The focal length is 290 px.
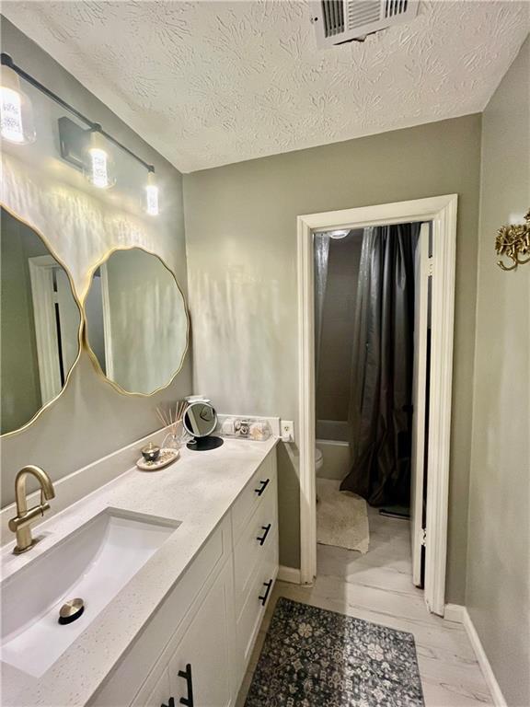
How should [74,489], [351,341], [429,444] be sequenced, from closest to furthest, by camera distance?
[74,489] → [429,444] → [351,341]

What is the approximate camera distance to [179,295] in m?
1.63

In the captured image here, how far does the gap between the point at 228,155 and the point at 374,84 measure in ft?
2.43

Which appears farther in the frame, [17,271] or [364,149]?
[364,149]

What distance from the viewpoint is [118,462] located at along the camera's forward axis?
3.94ft

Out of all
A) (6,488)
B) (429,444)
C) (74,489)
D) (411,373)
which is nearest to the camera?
(6,488)

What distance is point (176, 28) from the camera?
2.92ft

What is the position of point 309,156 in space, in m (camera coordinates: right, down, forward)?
(0.23, -1.01, 1.49)

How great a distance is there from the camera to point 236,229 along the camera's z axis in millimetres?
1625

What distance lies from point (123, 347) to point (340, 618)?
170cm

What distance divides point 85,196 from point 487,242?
1.62 m

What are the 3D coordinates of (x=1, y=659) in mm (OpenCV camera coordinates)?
(-532, 617, 587)

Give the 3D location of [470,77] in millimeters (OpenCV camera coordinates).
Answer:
(759, -1017, 1073)

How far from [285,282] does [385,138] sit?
31.7 inches

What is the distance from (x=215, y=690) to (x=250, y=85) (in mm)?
2064

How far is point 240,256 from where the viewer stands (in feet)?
5.34

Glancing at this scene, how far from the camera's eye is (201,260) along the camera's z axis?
1.70m

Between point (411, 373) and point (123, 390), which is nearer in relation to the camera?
point (123, 390)

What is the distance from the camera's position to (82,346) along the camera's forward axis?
106cm

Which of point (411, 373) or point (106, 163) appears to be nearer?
point (106, 163)

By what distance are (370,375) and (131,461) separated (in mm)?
1925

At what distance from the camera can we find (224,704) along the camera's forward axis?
96cm

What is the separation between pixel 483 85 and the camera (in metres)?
1.11
